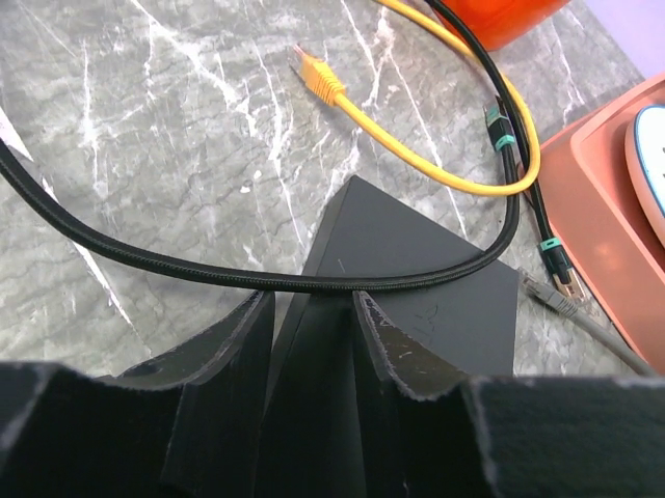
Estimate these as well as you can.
For this image, determine the depth of pixel (335, 394). (Unit: meters) Format: JSON
Answer: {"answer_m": 0.140}
What's the camera's distance to pixel (286, 241) (meters)? Format: JSON
Answer: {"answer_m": 0.183}
what depth is pixel (333, 37) at
(Unit: meters) Format: JSON
Answer: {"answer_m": 0.252}
Estimate the camera's range to pixel (206, 219). (Unit: meters) Format: JSON
Answer: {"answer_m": 0.170}
In terms of depth, which comes first from the camera: pixel (25, 247) or pixel (526, 82)? Format: JSON
Answer: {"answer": "pixel (25, 247)"}
Give me the depth of pixel (256, 301). (Unit: meters) Format: JSON
Answer: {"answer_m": 0.128}
